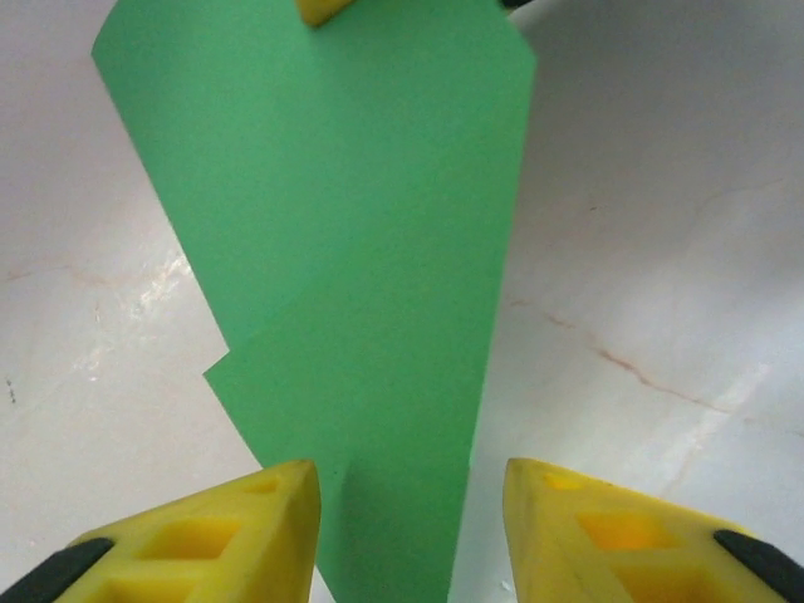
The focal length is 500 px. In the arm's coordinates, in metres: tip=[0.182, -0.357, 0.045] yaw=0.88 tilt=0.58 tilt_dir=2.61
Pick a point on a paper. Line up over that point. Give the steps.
Paper: pixel (333, 163)
Going straight down, the gripper lands at: (422, 457)
Gap right in the picture: about -0.022 m
Gap up in the picture: about 0.075 m
Picture right, in the arm's axes = (cos(yaw), sin(yaw)) = (cos(0.88), sin(0.88)) = (0.637, 0.771)
Picture up, in the arm's axes = (-sin(yaw), cos(yaw)) = (-0.771, 0.637)
Move = gap right * picture right + gap up * picture up = -0.022 * (0.637, 0.771) + 0.075 * (-0.771, 0.637) = (-0.072, 0.031) m
New position = tip + move = (0.182, -0.357) + (-0.072, 0.031) = (0.110, -0.326) m
Length of the move = sqrt((-0.072)^2 + 0.031^2) = 0.078 m
Lined up before moving (within 0.02 m)? 0.078 >= 0.02, so no
